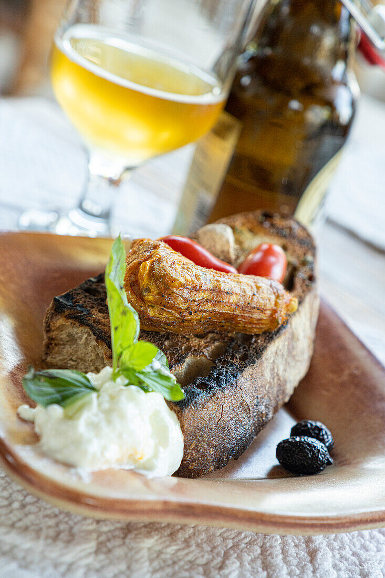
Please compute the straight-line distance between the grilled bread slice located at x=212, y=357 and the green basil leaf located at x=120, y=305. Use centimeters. 7.9
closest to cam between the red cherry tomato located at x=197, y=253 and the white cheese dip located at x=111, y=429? white cheese dip
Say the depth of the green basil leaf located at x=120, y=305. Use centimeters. 30.2
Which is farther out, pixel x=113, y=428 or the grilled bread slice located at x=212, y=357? grilled bread slice located at x=212, y=357
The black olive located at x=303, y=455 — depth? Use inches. 14.2
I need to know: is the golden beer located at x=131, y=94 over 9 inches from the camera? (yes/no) Yes.
